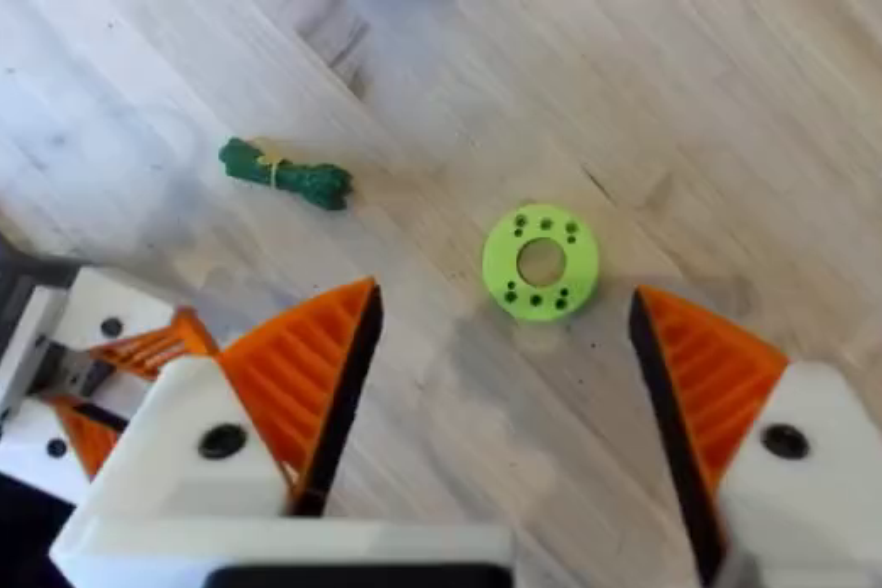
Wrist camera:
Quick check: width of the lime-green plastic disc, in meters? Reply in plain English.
The lime-green plastic disc: about 0.088 meters.
